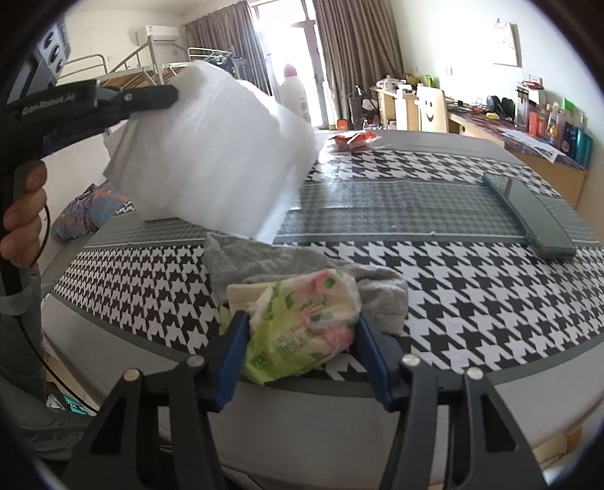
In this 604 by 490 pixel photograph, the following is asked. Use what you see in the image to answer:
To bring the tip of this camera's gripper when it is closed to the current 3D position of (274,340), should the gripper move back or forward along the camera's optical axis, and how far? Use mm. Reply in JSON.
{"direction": "back", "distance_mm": 24}

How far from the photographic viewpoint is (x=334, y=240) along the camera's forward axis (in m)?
0.196

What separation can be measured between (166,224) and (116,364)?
21.1 centimetres

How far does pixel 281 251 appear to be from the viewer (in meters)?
0.179

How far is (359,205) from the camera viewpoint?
0.756 ft

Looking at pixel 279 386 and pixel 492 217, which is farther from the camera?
pixel 492 217

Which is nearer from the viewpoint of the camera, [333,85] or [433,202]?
[433,202]

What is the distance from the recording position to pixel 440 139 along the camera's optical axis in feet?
1.257

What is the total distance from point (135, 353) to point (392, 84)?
2.979m

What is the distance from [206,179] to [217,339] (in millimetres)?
112

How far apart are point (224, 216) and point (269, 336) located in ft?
0.335

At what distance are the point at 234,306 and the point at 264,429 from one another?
2.87 inches

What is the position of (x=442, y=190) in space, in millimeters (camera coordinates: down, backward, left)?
(-79, -230, -166)

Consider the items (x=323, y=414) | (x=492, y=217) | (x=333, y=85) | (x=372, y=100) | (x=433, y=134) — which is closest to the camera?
(x=323, y=414)

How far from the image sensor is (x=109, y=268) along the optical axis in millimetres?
240

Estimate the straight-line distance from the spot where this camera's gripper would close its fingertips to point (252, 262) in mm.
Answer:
66

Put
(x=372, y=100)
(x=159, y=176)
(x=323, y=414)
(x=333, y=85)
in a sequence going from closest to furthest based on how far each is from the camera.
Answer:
(x=323, y=414) < (x=159, y=176) < (x=372, y=100) < (x=333, y=85)

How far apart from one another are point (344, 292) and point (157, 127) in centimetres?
15.9

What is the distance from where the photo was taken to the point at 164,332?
5.95 inches

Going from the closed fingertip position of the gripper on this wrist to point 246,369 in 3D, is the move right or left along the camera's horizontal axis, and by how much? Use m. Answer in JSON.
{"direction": "left", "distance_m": 0.029}

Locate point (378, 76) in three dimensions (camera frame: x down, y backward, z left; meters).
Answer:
(-2.698, -2.541, -1.132)

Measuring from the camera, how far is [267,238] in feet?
0.655

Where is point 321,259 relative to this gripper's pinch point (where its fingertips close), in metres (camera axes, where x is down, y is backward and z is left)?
(-0.035, -0.038, -0.013)

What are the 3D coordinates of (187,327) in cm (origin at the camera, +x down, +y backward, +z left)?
(5.3, -15.3, 8.6)

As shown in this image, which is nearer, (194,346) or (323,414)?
(323,414)

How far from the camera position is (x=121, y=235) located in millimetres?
308

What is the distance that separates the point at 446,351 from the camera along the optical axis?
0.352 ft
